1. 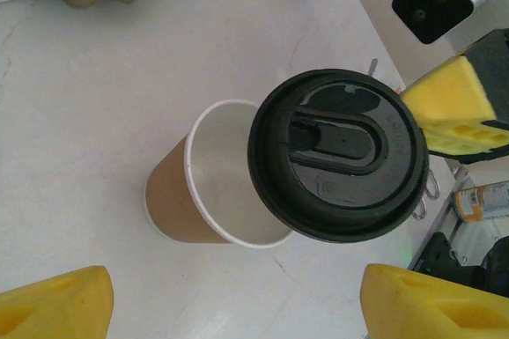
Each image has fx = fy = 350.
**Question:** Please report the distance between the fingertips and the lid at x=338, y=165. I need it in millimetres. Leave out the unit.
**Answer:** 79

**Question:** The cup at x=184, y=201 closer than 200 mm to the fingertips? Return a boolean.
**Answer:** True

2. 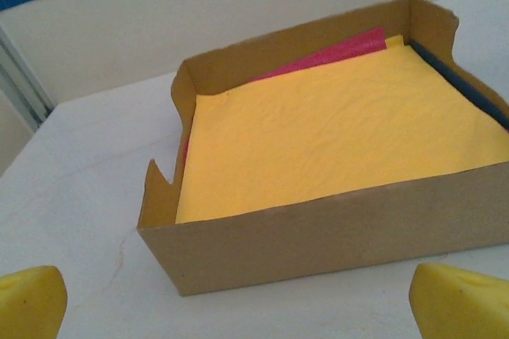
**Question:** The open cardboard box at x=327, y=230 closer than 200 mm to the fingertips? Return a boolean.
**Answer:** True

